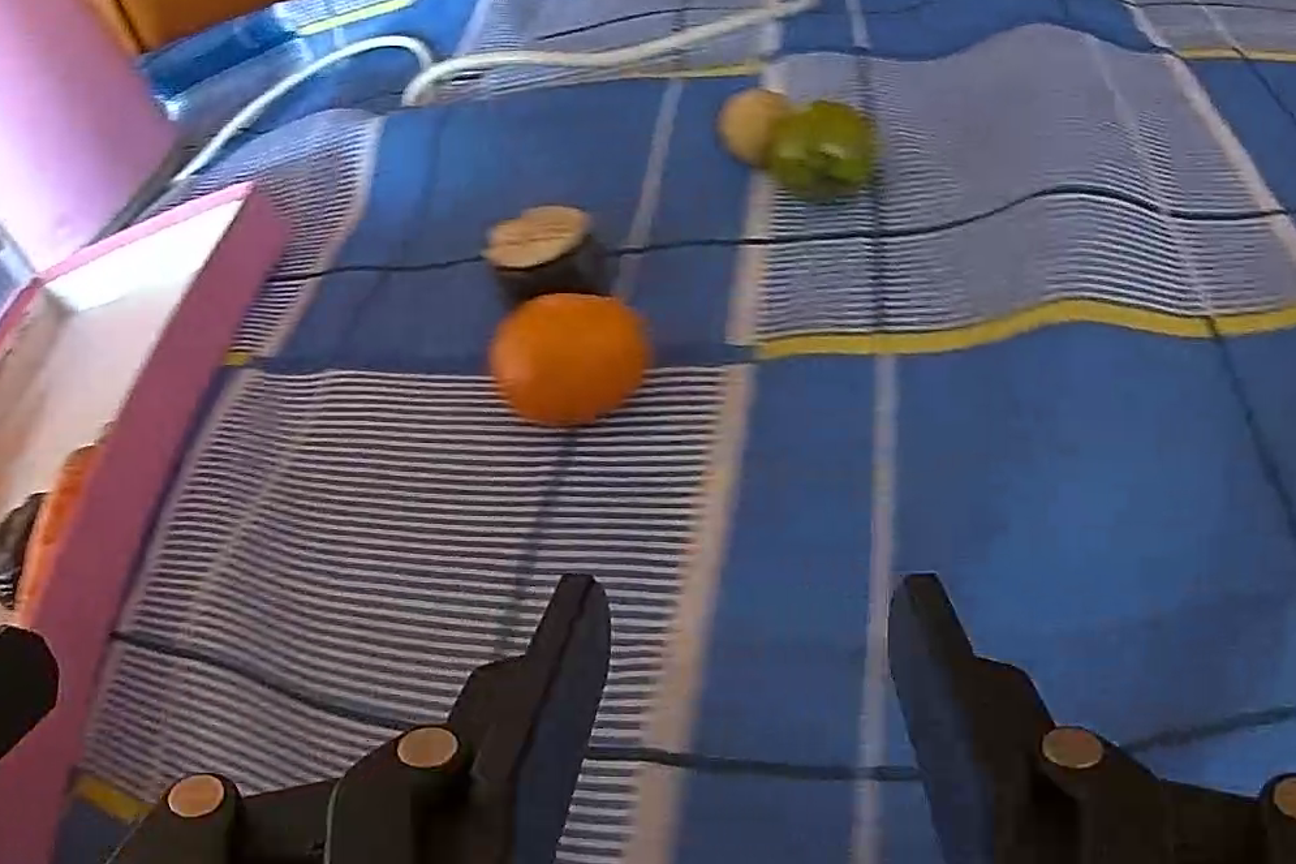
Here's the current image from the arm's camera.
Between the claim that the tangerine at (565, 355) is further left than the green fruit at (826, 149) and the claim that the green fruit at (826, 149) is further left than the tangerine at (565, 355), which is mistaken, the second claim or the first claim?
A. the first claim
B. the second claim
Answer:
B.
If this photo were mirrored horizontally, which would appear on the left, the green fruit at (826, 149) or the tangerine at (565, 355)?
A. the tangerine
B. the green fruit
Answer:
B.
